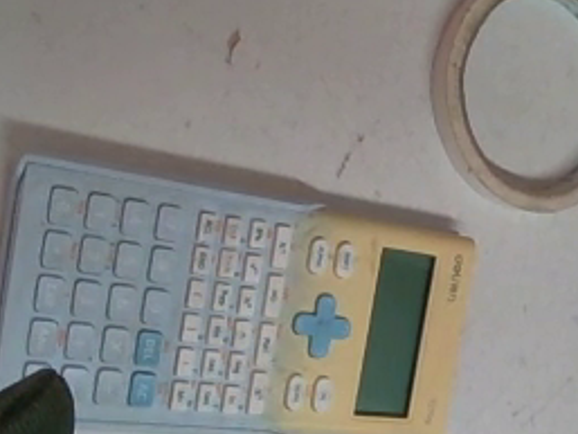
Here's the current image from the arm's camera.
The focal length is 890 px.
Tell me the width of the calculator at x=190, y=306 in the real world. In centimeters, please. 7.7 centimeters
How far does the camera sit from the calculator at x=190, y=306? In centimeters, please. 27.6 centimeters
